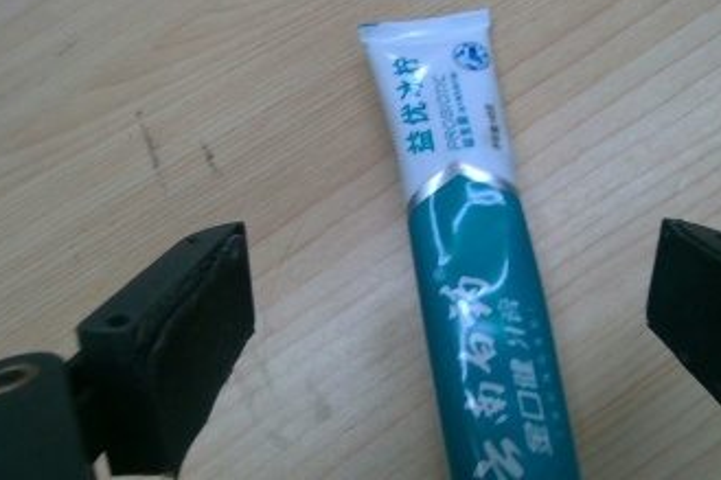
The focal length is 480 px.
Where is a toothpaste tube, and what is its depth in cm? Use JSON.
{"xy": [483, 301], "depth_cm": 12.3}
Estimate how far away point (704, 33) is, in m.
0.156
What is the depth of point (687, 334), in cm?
8.6
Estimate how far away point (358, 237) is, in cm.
16.0
